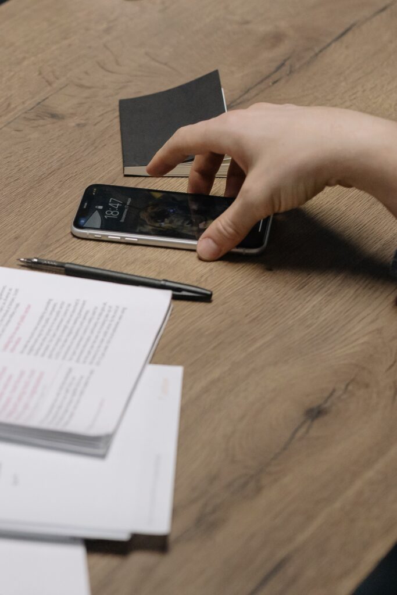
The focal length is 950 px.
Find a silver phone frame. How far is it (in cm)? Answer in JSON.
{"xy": [160, 240], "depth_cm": 70.9}
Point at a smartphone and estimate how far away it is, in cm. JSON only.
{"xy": [155, 218], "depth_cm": 72.1}
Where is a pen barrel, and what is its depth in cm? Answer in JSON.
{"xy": [108, 275], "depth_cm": 68.7}
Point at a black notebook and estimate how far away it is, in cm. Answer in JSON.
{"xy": [167, 120], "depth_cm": 80.3}
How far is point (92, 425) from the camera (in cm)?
60.2
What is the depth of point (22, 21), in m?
0.909
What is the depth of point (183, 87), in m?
0.831
